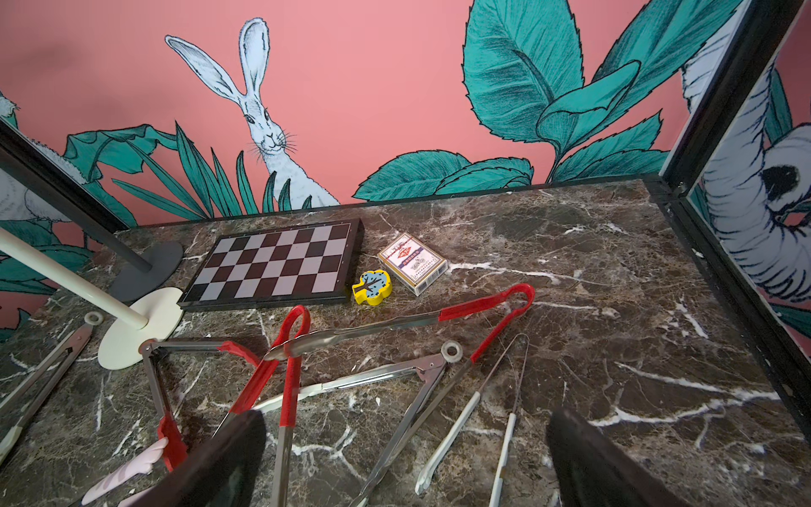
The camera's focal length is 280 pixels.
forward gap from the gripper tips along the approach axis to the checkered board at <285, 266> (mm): 327
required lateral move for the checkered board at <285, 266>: left
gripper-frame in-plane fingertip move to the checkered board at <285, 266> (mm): left by 183 / down by 117
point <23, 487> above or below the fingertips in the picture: below
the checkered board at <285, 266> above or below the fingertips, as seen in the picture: above
